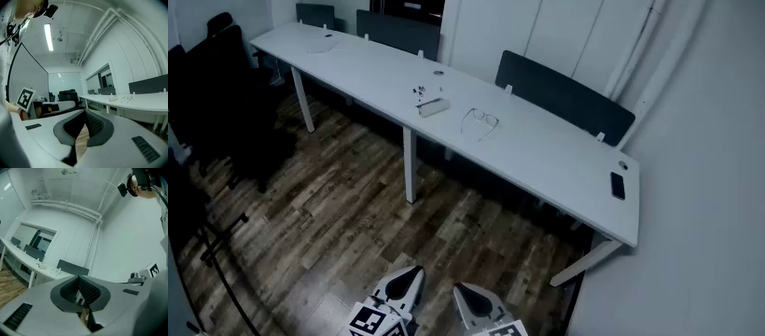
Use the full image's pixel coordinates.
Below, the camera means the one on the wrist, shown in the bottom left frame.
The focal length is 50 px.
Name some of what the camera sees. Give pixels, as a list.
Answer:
- glasses (55, 272)

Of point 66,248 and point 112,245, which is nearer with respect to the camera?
point 112,245

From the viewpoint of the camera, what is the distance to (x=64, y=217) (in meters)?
1.623

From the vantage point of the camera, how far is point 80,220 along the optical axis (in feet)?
5.870

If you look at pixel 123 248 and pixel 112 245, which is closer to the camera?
pixel 123 248

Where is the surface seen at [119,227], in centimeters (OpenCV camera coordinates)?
(95.2, -63.5, 110.3)

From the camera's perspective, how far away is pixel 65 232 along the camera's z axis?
4.893ft

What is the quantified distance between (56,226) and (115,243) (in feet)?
6.121

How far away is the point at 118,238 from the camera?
1052 mm

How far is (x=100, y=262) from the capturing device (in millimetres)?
1403

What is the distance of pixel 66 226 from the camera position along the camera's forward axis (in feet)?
5.098

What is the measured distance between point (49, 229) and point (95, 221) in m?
1.772

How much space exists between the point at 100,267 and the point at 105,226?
5.486 ft

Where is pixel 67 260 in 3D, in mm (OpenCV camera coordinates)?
(-471, 237, 1327)

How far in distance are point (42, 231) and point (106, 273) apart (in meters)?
2.473

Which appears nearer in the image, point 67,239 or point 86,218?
point 67,239

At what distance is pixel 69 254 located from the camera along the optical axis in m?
1.386

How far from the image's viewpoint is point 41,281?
0.998m
